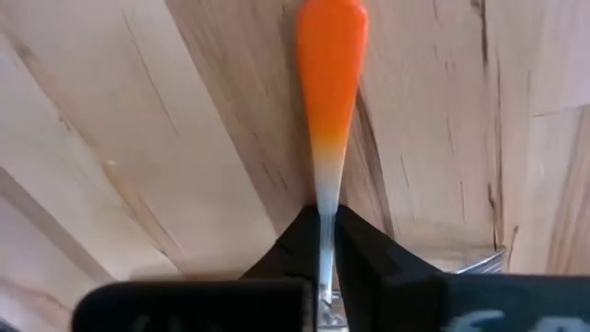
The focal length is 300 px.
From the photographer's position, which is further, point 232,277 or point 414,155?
point 232,277

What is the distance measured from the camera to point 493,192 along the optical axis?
0.273 ft

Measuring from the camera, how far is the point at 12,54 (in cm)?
7.2

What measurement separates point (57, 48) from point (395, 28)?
0.079 meters

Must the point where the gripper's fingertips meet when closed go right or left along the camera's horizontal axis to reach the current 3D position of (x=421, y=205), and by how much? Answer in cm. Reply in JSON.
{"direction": "right", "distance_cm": 2.5}

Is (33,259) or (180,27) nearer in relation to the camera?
(180,27)

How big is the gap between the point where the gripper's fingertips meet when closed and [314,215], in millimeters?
21

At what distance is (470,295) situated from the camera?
3.4 centimetres

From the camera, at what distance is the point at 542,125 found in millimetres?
72

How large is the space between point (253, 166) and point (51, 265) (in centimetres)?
10.1

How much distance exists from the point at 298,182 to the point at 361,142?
0.070 ft

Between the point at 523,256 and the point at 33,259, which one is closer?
the point at 523,256

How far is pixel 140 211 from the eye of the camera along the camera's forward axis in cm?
9.8

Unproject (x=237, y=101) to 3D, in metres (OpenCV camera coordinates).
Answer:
(-0.016, -0.016, 0.075)

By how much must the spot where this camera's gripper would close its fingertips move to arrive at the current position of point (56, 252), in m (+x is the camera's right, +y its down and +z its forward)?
(-0.104, 0.014, 0.004)

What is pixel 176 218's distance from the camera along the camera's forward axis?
0.322 feet

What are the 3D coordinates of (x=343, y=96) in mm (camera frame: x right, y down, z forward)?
(10, -16, 69)

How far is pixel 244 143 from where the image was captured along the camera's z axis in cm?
8.1

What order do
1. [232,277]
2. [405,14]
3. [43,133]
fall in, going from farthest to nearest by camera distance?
1. [232,277]
2. [43,133]
3. [405,14]

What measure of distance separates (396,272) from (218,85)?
5.8cm

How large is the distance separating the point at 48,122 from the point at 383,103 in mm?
91

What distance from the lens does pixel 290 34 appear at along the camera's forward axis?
0.213ft

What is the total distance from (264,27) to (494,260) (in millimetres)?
101

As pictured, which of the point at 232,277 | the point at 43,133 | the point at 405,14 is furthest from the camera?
the point at 232,277

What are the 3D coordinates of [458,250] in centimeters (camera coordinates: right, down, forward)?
(5.2, 2.7, 9.6)

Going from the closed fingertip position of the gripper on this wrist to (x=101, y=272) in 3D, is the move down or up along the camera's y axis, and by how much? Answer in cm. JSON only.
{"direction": "down", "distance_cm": 2.4}

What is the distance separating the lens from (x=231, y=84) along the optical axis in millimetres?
72
